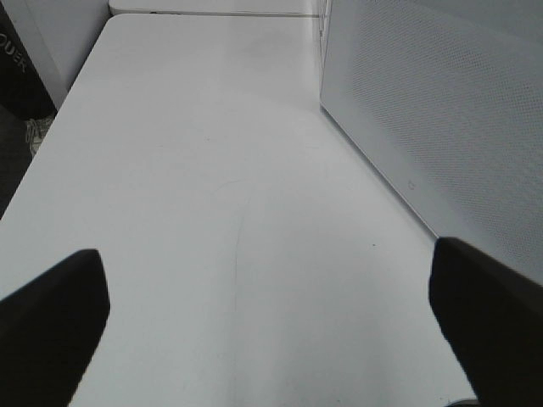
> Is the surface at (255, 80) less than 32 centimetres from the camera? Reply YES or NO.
NO
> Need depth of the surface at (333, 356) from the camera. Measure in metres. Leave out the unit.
0.357
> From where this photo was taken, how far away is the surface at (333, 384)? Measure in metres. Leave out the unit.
0.344
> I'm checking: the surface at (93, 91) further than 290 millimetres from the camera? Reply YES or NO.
YES
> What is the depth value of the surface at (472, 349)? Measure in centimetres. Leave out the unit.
10.4
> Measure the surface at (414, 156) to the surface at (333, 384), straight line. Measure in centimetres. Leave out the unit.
22.2
